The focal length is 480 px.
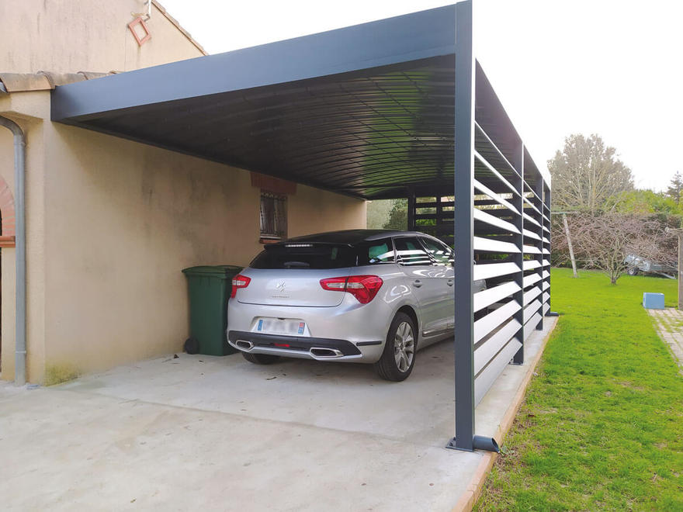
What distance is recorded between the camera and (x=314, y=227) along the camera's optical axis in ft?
33.6

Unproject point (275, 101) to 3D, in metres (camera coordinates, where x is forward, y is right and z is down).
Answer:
(4.89, -0.68, -1.58)

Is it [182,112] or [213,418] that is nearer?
[213,418]

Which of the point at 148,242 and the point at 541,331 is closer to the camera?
the point at 148,242

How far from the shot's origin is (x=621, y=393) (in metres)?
4.82

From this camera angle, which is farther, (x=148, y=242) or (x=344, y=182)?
(x=344, y=182)

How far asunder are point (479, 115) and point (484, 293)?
2.25 metres

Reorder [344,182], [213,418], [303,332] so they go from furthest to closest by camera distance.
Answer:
1. [344,182]
2. [303,332]
3. [213,418]

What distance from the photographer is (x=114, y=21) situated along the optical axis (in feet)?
29.5

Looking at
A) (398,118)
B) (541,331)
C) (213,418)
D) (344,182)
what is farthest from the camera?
(344,182)

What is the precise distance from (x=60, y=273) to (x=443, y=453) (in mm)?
4173

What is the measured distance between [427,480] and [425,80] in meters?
3.28

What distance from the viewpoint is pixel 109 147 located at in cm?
557

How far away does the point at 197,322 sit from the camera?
6.55m

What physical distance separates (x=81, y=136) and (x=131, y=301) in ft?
6.44

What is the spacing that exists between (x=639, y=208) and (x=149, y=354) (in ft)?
80.8

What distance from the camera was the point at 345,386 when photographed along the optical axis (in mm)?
4918

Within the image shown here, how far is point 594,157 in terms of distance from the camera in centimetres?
3456

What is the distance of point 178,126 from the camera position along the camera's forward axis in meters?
5.59

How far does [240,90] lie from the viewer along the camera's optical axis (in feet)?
13.5

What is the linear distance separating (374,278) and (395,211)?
21034 mm

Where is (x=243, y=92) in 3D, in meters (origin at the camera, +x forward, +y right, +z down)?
(4.20, -0.86, -1.43)

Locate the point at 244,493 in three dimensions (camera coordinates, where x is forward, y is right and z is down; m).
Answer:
(2.71, -0.55, 1.34)
